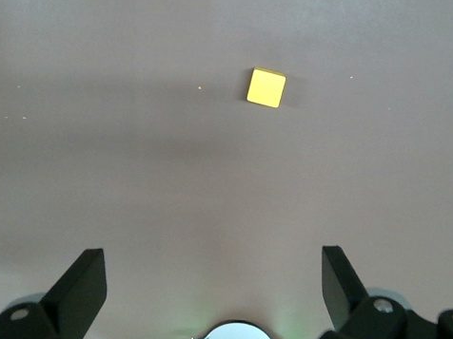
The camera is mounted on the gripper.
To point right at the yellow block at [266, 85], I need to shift 58 mm to the right and 65 mm up.
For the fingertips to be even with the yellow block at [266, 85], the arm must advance 407 mm.
